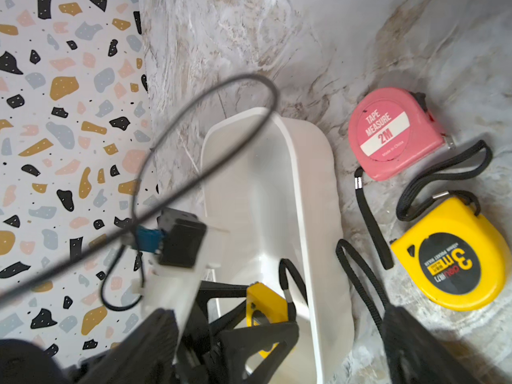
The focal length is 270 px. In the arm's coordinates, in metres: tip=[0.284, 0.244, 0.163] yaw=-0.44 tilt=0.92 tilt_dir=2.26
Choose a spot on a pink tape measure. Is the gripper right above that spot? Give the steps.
Pink tape measure: at (389, 132)
Spot straight below the gripper: (430, 236)
Error right in the picture ~ -0.033 m
Error up in the picture ~ 0.062 m
Picture right, in the arm's axes = (cos(yaw), sin(yaw)) = (cos(-0.44), sin(-0.44)) = (0.905, -0.426)
Picture up, in the arm's axes = (-sin(yaw), cos(yaw)) = (0.426, 0.905)
Move = error right * picture right + error up * picture up = -0.033 * (0.905, -0.426) + 0.062 * (0.426, 0.905) = (-0.003, 0.070) m
Target = tip + move = (0.284, 0.244) + (-0.003, 0.070) = (0.281, 0.314) m
Distance to move = sqrt((-0.003)**2 + 0.070**2) = 0.070 m
Lined up (within 0.02 m)? 0.070 >= 0.02, so no
